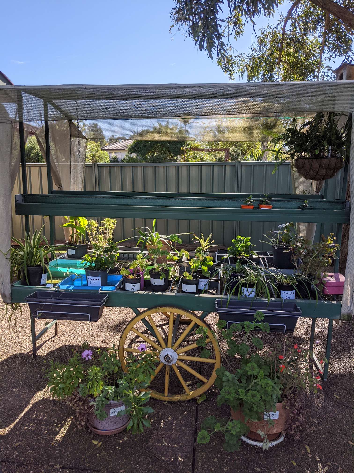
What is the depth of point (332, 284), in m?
2.32
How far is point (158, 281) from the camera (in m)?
2.37
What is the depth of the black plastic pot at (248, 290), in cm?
222.9
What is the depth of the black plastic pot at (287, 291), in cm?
223.6
